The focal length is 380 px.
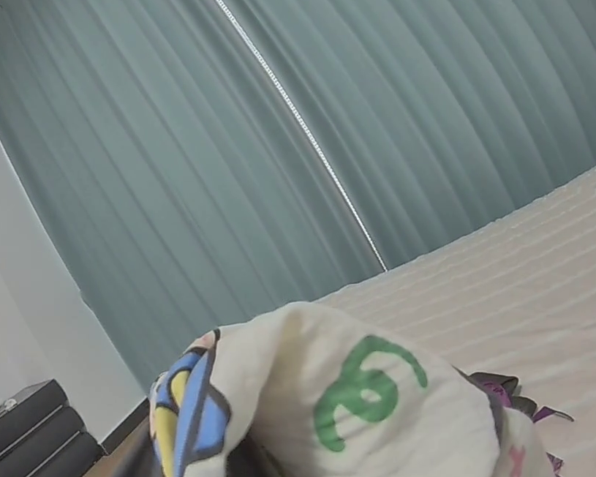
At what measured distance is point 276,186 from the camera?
1.64 meters

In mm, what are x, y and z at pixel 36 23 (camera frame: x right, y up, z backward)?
(-1448, 1291, -1644)

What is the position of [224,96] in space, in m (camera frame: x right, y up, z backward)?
(-0.302, 0.619, -1.571)

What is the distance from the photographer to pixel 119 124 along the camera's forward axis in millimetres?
1724

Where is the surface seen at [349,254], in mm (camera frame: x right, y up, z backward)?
(219, -66, -1655)

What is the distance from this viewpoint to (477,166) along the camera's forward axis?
144.8 centimetres

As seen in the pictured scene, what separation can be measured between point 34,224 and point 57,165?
429 millimetres

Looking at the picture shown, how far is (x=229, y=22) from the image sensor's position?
4.809 ft

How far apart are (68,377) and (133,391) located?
481mm

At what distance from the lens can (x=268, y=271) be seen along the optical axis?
1771 mm

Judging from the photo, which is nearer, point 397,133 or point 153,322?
point 397,133

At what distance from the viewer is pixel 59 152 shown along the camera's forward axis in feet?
6.08

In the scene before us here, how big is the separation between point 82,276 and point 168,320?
0.64 meters

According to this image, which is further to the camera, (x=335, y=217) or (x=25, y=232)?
(x=25, y=232)

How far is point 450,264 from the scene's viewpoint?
3.651 ft

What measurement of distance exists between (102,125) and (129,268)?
0.82 metres

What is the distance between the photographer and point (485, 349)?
682mm

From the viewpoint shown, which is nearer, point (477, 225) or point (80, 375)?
point (477, 225)

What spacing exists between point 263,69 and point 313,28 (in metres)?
0.26

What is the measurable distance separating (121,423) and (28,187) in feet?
5.34

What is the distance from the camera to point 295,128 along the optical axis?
5.094 ft
